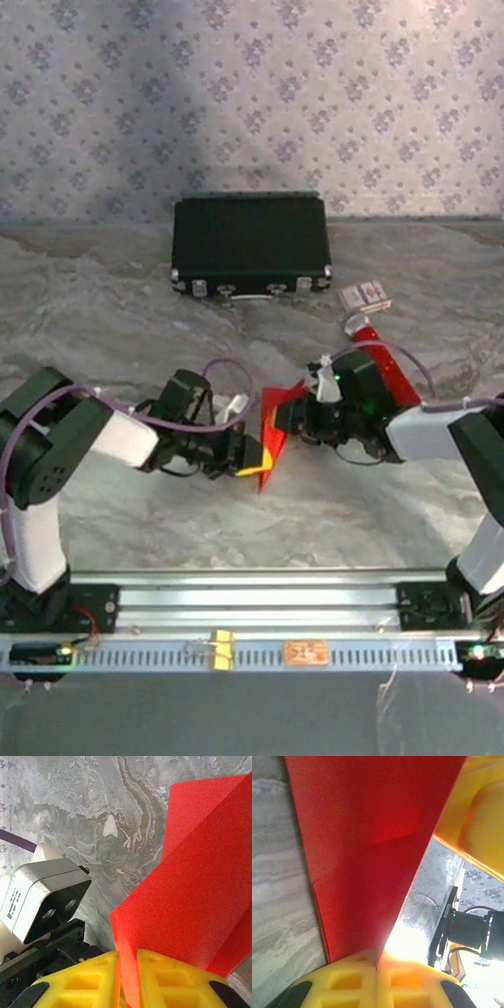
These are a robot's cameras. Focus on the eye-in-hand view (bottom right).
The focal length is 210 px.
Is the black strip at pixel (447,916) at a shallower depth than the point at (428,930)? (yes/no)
No.

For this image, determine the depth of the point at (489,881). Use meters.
0.666m.

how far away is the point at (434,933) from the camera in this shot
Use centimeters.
34.2cm.

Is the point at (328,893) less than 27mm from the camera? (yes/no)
No.

